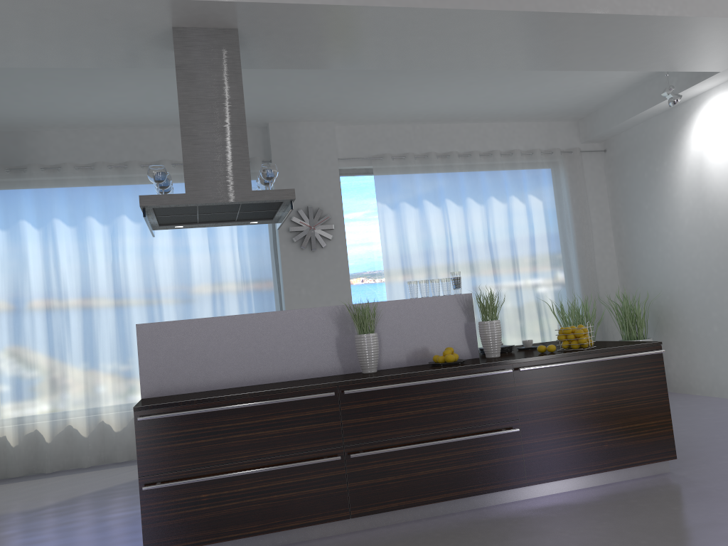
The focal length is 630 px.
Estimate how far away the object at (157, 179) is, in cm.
412.5
